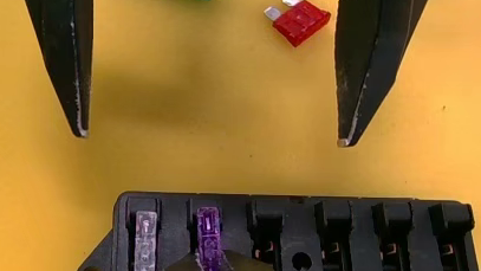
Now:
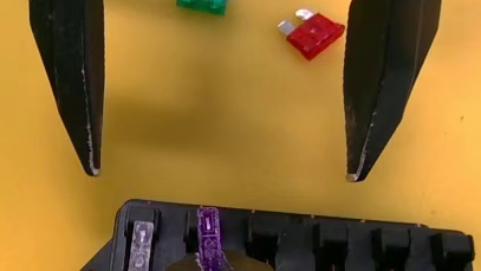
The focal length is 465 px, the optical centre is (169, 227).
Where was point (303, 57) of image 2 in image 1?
[289, 43]
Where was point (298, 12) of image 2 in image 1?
out of view
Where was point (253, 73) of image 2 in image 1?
[242, 56]
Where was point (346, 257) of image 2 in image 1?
[351, 234]
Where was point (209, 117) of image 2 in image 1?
[200, 98]
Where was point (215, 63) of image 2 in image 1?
[204, 45]
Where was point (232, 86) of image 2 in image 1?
[221, 69]
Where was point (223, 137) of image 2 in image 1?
[215, 118]
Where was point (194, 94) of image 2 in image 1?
[183, 75]
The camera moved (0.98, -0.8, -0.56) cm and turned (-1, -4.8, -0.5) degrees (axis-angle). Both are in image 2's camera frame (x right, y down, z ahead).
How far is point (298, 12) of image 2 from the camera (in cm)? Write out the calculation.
Same point in image 1: out of view, so can't triangulate
Depth ≈ 17.1 cm
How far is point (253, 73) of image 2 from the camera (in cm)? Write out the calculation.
Same point in image 1: (242, 56)
Lens distortion: small
Corrected for the turn = (242, 56) rotated by (1, 4.8, 0.5) degrees = (285, 45)
Shift in x = 285 − 253 = 32 px
Pixels from centre = 285 − 169 = 116 px
Depth = (focal length × move right − pixels from centre × move ahead) ÷ shift = (465 × 0.98 − 116 × (-0.56)) ÷ 32 = (455.7 − (-64.96)) ÷ 32 = 520.66 ÷ 32 = 16.3 cm
